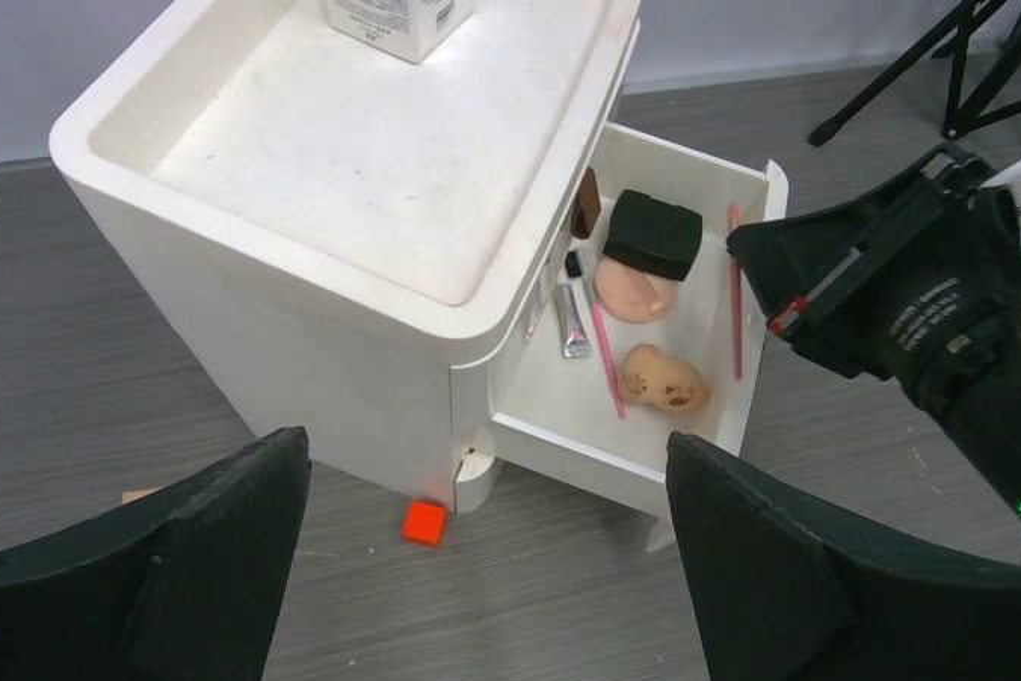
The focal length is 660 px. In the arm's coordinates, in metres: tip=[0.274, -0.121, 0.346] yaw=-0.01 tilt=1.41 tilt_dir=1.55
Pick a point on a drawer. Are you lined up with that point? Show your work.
Drawer: at (597, 456)
Going straight down, the gripper lands at: (461, 646)
Error right in the image ≈ 0.066 m
Error up in the image ≈ 0.074 m
Image right, in the arm's axes = (cos(yaw), sin(yaw)) = (cos(-0.01), sin(-0.01)) = (1.000, -0.010)
Image up, in the arm's axes = (-sin(yaw), cos(yaw)) = (0.010, 1.000)
Move = error right × image right + error up × image up = 0.066 × (1.000, -0.010) + 0.074 × (0.010, 1.000) = (0.067, 0.073) m
New position = tip + move = (0.274, -0.121) + (0.067, 0.073) = (0.341, -0.048) m
Distance to move = √(0.067² + 0.073²) = 0.099 m
Lined up (within 0.02 m)? 0.099 ≥ 0.02, so no
